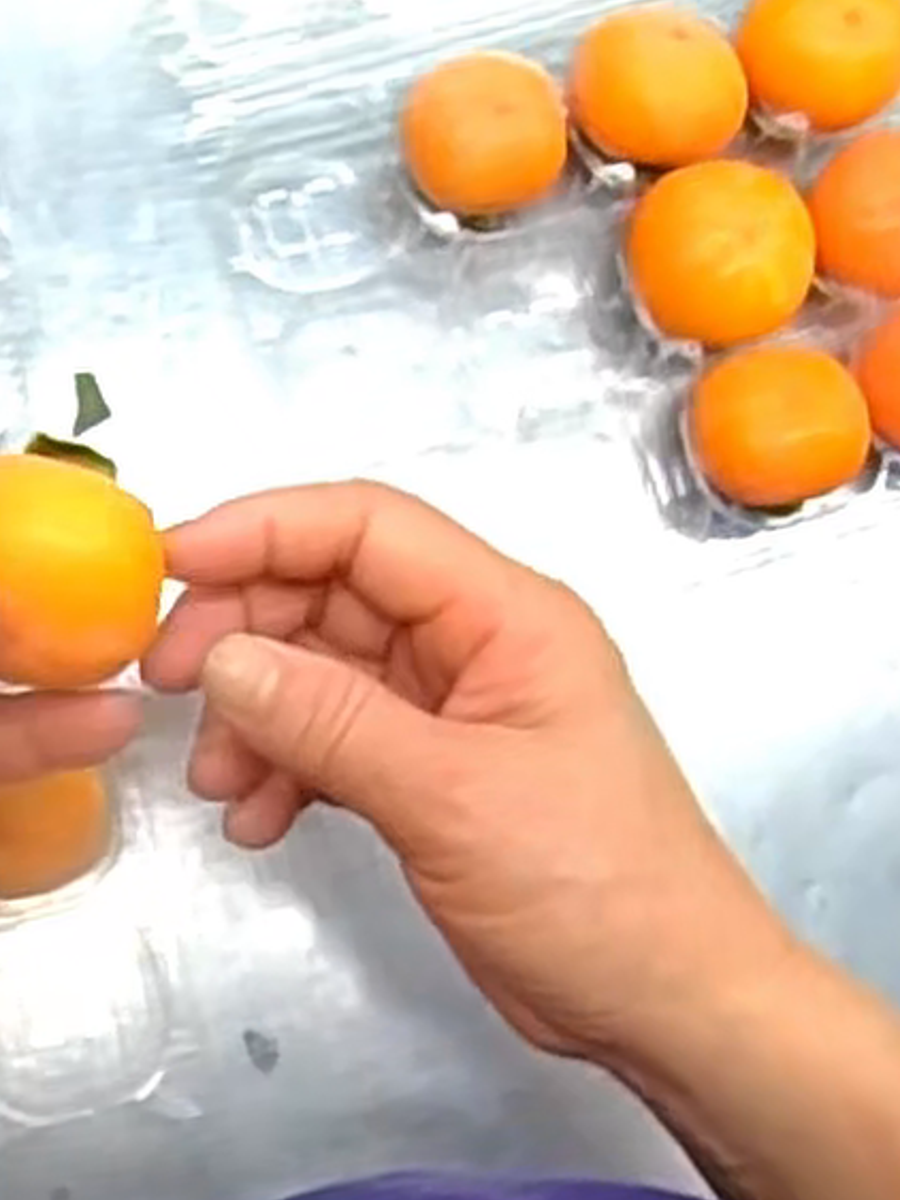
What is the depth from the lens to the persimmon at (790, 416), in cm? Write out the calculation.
Edge pixels: (684, 425), (872, 427)
Physical size parallel to the image plane: about 5.5 cm
Apparent size = sqrt((872 - 684)^2 + (427 - 425)^2) = 188 px
Focal length: about 1640 px
Depth = focal length * physical size / apparent size = 1640 * 5.5 / 188 = 48.0 cm
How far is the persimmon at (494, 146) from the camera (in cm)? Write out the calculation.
Edge pixels: (484, 50), (484, 220)
Physical size parallel to the image plane: about 5.0 cm
Apparent size = 220 - 50 = 170 px
Depth = focal length * physical size / apparent size = 1640 * 5.0 / 170 = 48.2 cm
